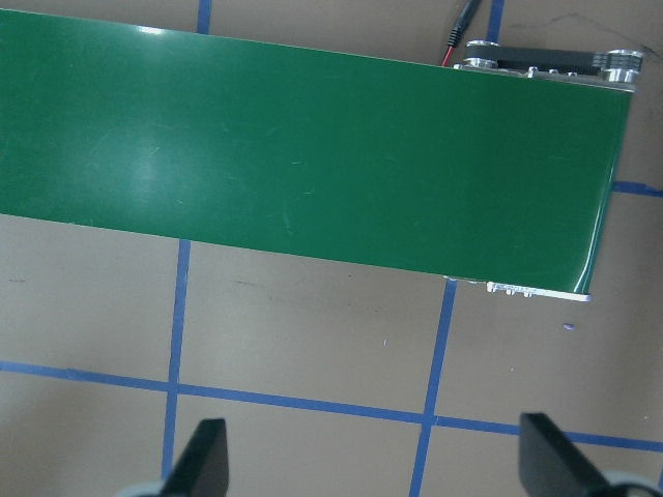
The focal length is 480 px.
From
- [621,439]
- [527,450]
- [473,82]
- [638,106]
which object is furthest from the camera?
[621,439]

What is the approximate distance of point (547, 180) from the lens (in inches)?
13.88

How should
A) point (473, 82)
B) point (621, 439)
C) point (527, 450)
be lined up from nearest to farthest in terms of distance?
1. point (527, 450)
2. point (473, 82)
3. point (621, 439)

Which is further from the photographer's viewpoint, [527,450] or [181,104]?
[181,104]

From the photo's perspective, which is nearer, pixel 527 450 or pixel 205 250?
pixel 527 450

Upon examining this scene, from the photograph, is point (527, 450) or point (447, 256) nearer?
point (527, 450)

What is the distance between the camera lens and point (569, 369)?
44.6 cm

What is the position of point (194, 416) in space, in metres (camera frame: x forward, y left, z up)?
(0.463, 0.137, -0.164)

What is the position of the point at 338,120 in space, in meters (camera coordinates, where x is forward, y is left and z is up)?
(0.348, -0.002, 0.092)

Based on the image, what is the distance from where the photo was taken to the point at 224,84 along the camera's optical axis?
346 millimetres

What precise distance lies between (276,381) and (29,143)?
0.936ft

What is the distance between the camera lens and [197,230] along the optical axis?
36.0cm

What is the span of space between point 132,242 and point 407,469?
1.114ft

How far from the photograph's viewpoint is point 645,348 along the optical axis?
0.441m

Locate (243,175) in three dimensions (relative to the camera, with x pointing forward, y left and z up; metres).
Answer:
(0.355, 0.068, 0.054)

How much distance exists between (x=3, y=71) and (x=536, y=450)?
413mm

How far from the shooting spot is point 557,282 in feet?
1.189

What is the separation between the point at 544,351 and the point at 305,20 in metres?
0.364

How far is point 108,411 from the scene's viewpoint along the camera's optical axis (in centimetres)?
46.4

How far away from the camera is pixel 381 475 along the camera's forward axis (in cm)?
46.8

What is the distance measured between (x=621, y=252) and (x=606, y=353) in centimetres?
9.6

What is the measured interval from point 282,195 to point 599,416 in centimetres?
36.5

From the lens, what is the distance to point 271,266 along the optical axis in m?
0.438
